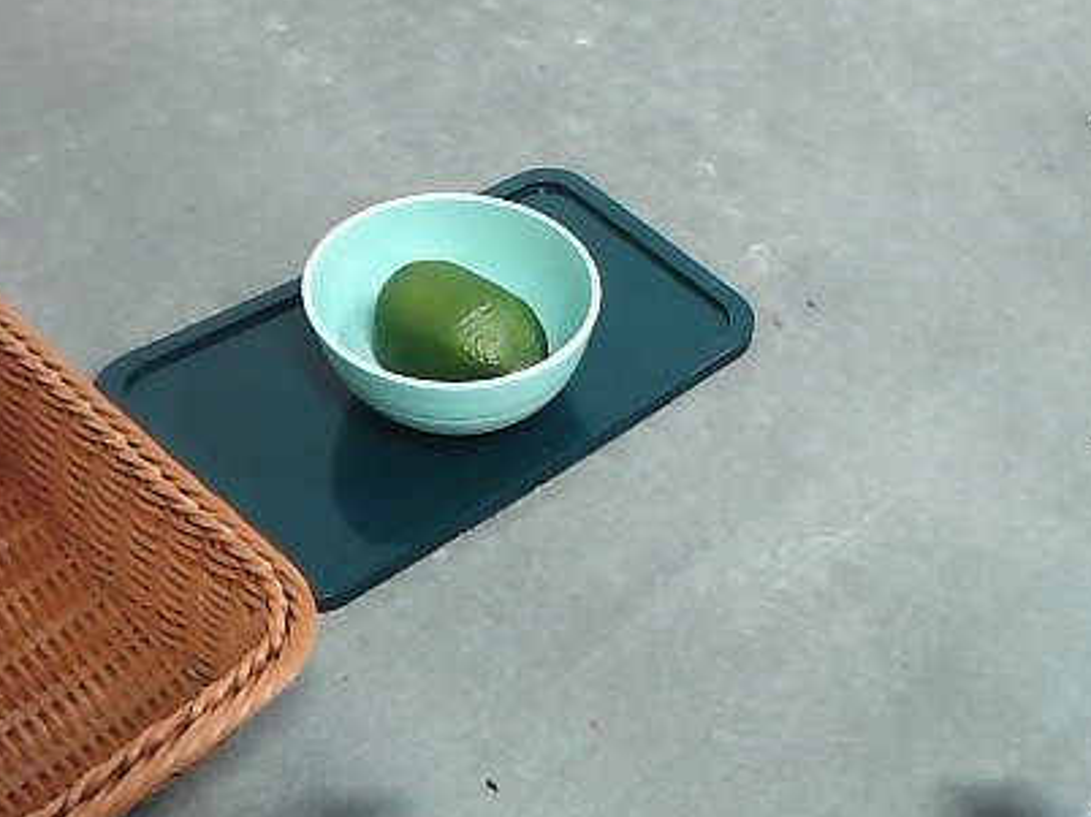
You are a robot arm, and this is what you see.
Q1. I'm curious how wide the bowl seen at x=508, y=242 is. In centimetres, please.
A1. 11.9

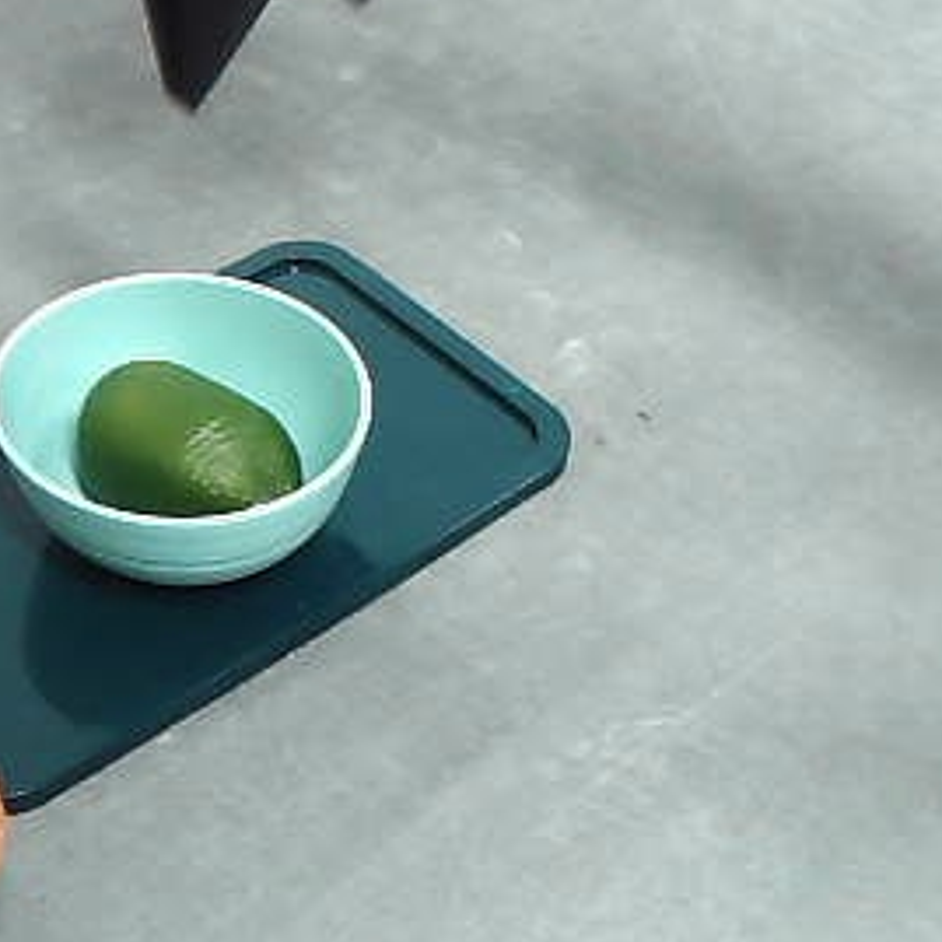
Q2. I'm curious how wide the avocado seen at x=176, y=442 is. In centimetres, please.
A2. 6.9

